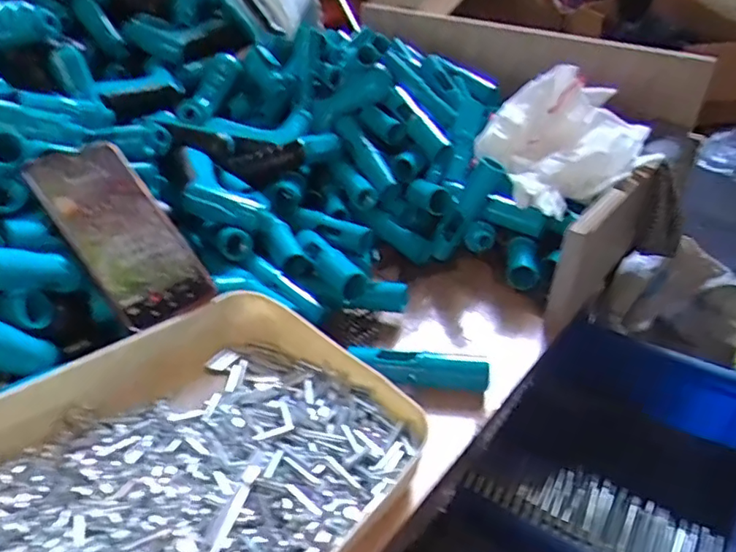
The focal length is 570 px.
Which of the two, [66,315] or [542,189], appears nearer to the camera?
[66,315]

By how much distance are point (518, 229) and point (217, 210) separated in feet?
1.03

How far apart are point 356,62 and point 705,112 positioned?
1338mm

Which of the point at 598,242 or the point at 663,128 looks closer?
the point at 598,242

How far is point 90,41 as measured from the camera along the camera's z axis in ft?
2.34

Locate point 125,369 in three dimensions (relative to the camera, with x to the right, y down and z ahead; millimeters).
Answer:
(-178, 69, 417)

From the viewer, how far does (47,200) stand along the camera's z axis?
434mm

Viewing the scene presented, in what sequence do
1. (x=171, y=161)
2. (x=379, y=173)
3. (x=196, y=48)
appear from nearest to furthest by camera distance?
(x=171, y=161) → (x=379, y=173) → (x=196, y=48)

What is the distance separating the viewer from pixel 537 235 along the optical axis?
0.61 m

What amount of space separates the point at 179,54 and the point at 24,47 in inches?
6.94

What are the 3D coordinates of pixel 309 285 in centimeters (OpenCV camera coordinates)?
(-6.0, 1.0, 58.1)

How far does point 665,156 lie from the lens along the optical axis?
0.64 m

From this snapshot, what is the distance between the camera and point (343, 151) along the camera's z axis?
67.4 cm

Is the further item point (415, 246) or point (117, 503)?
point (415, 246)

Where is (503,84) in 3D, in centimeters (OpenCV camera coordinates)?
(22.2, -31.4, 93.0)

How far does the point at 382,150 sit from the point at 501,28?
268mm

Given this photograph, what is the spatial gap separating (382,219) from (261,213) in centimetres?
14.7

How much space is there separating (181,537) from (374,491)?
11.6cm

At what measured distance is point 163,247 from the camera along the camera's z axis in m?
0.46

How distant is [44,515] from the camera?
1.094ft

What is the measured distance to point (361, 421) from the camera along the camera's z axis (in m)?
0.41

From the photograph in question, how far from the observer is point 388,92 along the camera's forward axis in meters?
0.69

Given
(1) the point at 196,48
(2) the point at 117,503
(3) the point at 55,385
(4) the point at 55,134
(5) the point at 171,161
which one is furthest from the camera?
(1) the point at 196,48
